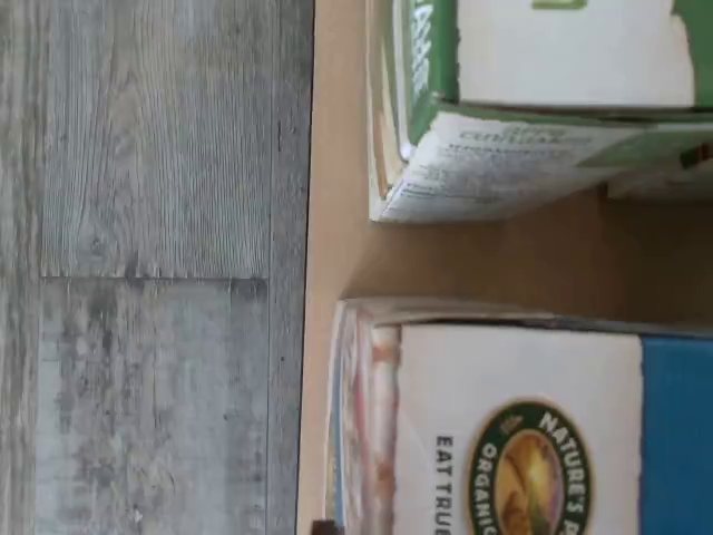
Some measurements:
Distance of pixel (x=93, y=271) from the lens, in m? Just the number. 0.392
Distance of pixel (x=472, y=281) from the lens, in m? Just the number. 0.315
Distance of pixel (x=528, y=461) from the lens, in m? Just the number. 0.113
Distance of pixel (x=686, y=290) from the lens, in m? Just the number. 0.318
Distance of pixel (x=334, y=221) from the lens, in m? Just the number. 0.316
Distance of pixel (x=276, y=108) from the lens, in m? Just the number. 0.397
